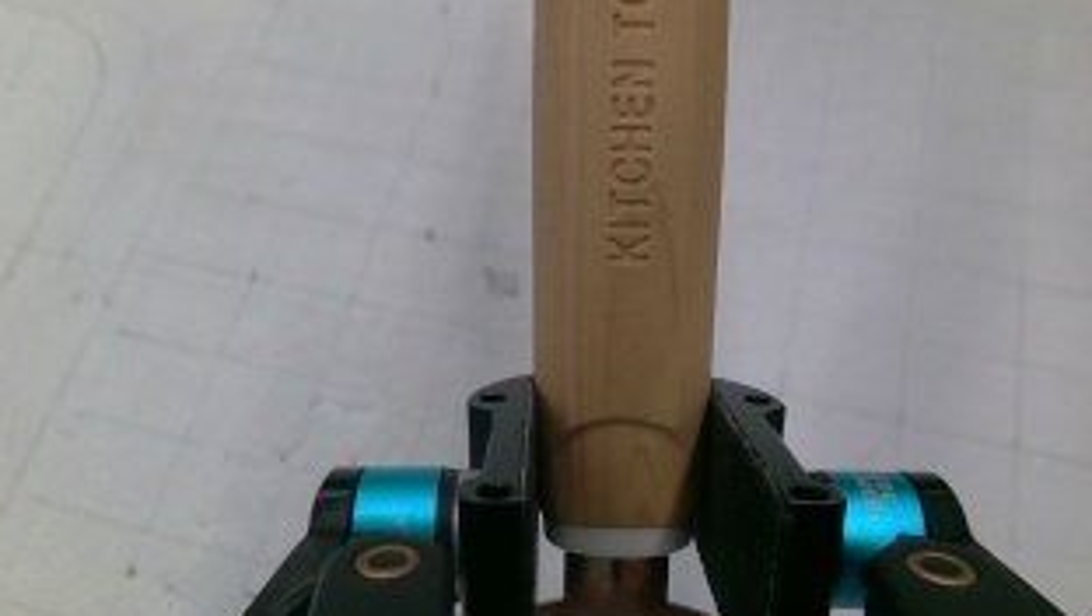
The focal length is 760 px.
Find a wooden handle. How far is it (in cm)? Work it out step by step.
Location: (593, 285)
Opposite edges: (537, 268), (712, 272)
Span in the image = sqrt((712 - 537)^2 + (272 - 268)^2) = 175 px
Physical span ≈ 2.2 cm
Depth = focal length * physical span / span in the image = 760 * 2.2 / 175 = 9.6 cm
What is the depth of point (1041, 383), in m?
0.158
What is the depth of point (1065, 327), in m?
0.162
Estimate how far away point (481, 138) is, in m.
0.182
